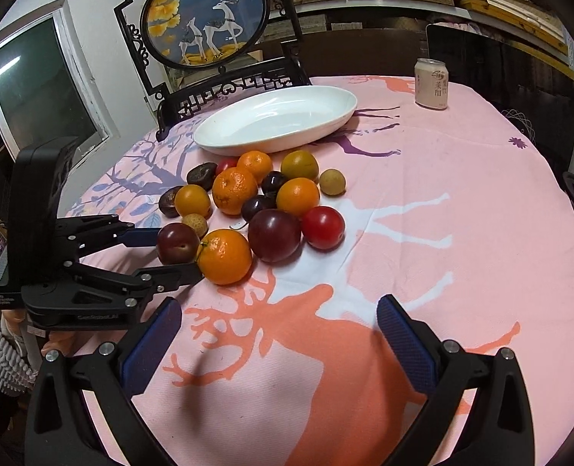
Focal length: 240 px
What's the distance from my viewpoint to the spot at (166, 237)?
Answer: 0.171 m
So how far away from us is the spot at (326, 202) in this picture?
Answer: 0.209 m
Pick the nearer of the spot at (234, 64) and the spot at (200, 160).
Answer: the spot at (200, 160)
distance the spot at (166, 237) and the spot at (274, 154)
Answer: 0.168 m
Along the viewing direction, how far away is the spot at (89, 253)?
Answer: 0.145 m
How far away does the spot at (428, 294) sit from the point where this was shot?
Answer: 0.129 m
